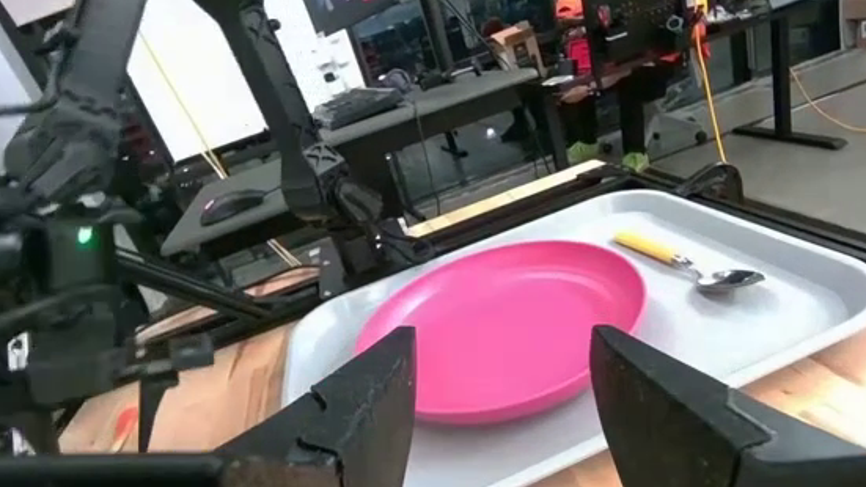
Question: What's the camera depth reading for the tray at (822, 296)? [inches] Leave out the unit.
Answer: 15

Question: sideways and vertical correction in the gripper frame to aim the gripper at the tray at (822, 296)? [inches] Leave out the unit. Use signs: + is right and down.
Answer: [+10, +4]

